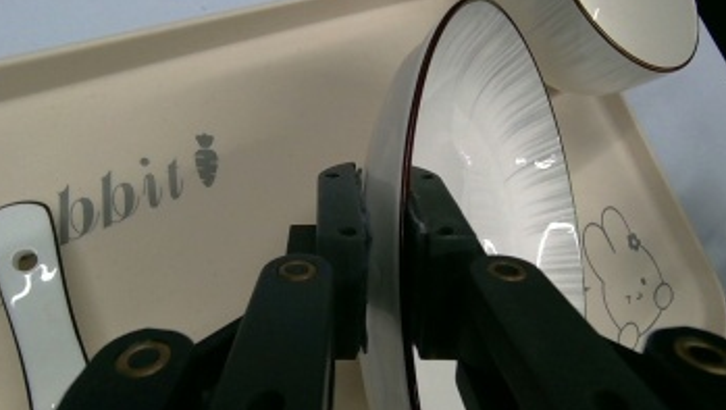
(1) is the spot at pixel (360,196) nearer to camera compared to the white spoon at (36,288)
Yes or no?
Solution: yes
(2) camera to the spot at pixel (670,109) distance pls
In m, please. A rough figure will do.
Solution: about 0.35 m
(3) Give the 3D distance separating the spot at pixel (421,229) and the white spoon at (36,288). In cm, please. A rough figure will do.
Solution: about 12 cm
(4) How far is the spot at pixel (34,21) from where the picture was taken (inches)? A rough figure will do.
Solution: about 6 in
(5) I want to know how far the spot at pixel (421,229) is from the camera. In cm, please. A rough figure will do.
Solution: about 9 cm
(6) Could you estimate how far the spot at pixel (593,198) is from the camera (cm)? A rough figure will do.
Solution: about 27 cm
